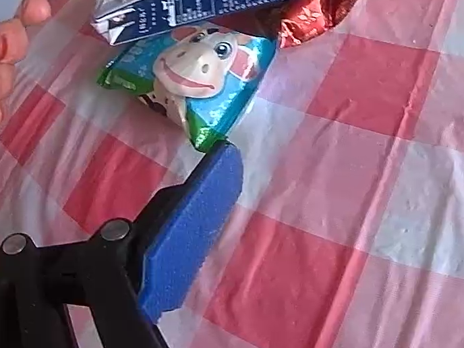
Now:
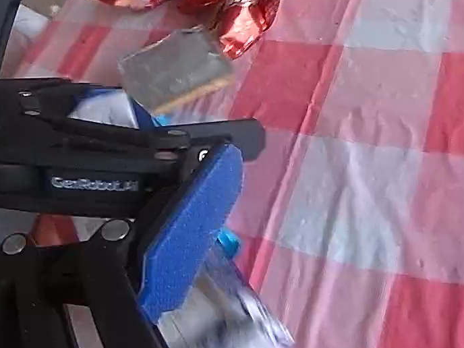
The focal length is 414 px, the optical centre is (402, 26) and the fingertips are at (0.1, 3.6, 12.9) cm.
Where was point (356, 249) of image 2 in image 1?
[463, 261]
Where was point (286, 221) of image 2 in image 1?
[383, 229]
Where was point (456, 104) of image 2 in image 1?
out of view
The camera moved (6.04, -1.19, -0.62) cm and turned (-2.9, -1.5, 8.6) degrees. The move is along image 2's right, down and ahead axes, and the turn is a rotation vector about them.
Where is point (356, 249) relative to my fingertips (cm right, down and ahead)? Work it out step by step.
Same point in image 1: (463, 261)
Lens distortion: too large to triangulate
Depth by eye ≈ 15.4 cm
Right of the camera ≈ -1.9 cm
Down from the camera ≈ 9.3 cm
From the fingertips = (right, down, depth) − fingertips = (-1.9, 9.3, 15.4) − (0.1, 3.6, 12.9) = (-2.0, 5.7, 2.5) cm
Between the fingers? no
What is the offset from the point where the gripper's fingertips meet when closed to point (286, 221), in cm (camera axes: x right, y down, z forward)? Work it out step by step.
Same point in image 1: (383, 229)
Lens distortion: too large to triangulate
Depth by eye ≈ 16.7 cm
Right of the camera ≈ -5.2 cm
Down from the camera ≈ 8.8 cm
From the fingertips = (right, down, depth) − fingertips = (-5.2, 8.8, 16.7) − (0.1, 3.6, 12.9) = (-5.3, 5.2, 3.8) cm
Between the fingers? no
